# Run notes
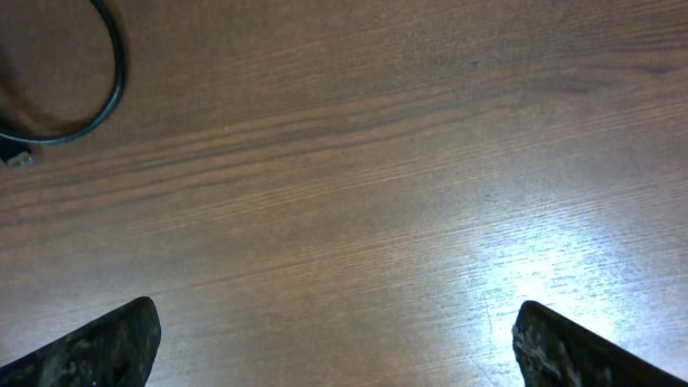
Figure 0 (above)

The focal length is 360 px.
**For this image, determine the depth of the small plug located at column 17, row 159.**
9.4 inches.

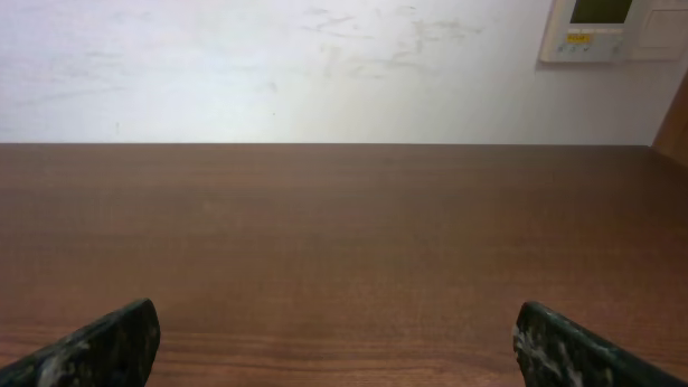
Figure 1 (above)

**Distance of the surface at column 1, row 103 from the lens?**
22.0 inches.

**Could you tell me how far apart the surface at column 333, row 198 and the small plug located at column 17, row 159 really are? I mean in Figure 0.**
8.5 inches.

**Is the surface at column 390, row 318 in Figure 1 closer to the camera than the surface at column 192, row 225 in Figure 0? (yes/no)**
No.

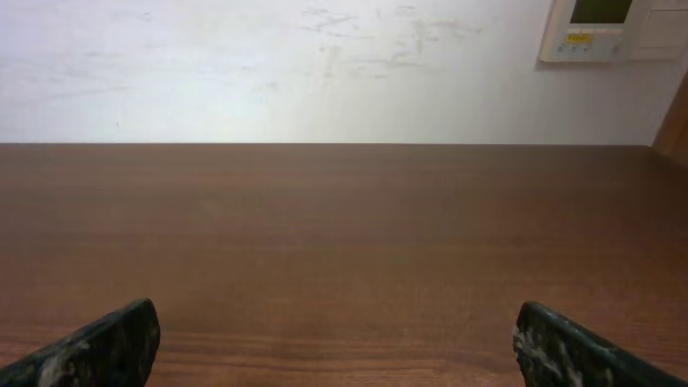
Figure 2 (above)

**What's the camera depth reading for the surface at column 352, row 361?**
10.9 inches.

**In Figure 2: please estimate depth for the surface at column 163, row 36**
20.8 inches.

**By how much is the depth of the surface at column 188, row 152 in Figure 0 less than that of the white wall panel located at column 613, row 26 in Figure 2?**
12.5 inches.

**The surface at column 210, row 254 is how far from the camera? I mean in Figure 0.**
10.2 inches.

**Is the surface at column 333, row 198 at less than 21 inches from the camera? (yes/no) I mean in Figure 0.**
Yes.

